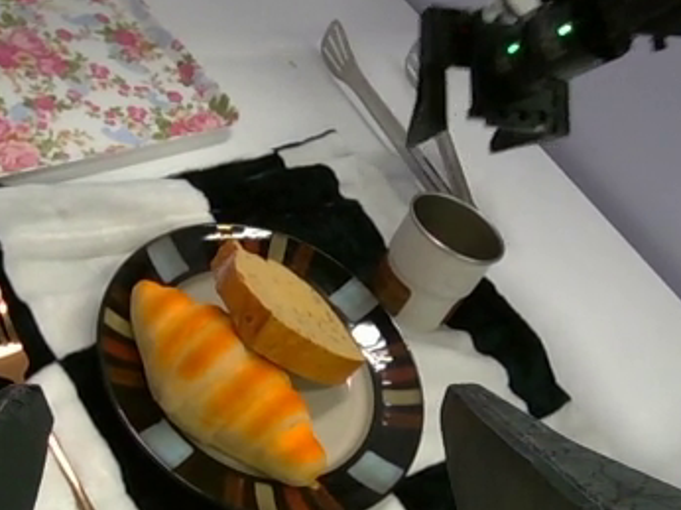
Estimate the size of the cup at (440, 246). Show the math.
Physical size ≈ 10.1 cm
Edges: (386, 309), (473, 209)
Size in the image = sqrt((473 - 386)^2 + (309 - 209)^2) = 133 px
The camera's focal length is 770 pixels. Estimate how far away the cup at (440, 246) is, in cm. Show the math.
Depth = focal length * physical size / size in the image = 770 * 10.1 / 133 = 58.5 cm
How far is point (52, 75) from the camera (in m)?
0.618
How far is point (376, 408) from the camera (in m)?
0.514
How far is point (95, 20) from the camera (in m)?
0.686
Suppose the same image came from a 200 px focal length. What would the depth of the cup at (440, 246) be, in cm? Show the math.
Depth = focal length * physical size / size in the image = 200 * 10.1 / 133 = 15.2 cm
